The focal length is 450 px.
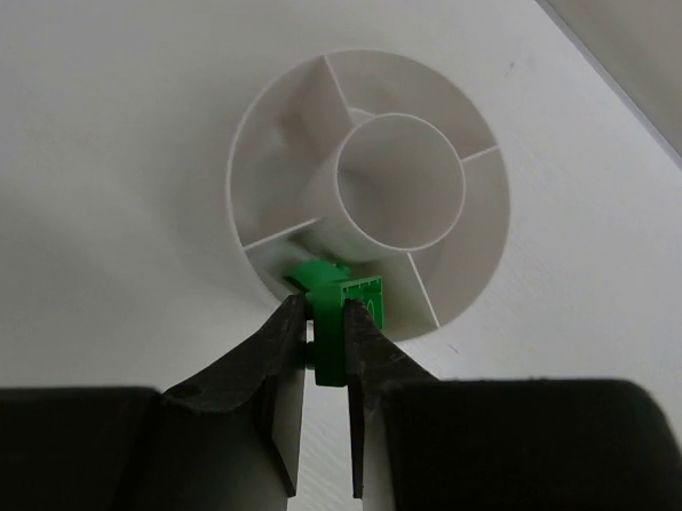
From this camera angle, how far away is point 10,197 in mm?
256

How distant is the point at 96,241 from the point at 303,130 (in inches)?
5.76

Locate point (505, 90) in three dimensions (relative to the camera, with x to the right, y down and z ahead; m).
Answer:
(0.132, -0.132, 0.358)

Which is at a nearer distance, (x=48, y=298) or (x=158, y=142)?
(x=48, y=298)

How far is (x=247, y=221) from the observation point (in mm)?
290

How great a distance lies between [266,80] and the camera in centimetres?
30.4

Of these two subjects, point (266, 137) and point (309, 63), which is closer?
point (309, 63)

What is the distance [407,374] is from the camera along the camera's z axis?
3.26 inches

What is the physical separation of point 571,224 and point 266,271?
25.3 cm

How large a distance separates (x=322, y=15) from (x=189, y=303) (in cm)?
22.1

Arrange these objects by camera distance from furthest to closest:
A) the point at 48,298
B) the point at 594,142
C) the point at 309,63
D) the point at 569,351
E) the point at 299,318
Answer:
the point at 594,142 → the point at 569,351 → the point at 48,298 → the point at 309,63 → the point at 299,318

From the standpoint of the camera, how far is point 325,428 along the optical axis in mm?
295

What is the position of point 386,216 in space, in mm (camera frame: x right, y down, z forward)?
(30, -26, 300)

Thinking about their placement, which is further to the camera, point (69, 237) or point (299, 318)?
point (69, 237)

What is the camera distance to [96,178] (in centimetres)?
27.0

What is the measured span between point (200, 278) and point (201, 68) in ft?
0.45

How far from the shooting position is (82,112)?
271 mm

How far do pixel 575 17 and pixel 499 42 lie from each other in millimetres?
92

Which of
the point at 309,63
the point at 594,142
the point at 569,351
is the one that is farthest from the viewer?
the point at 594,142

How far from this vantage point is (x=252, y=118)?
25.2cm

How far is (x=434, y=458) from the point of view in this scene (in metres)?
0.03

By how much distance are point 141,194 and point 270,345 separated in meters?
0.21

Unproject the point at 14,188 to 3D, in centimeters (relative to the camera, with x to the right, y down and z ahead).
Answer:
(-18.9, -3.9, 25.7)
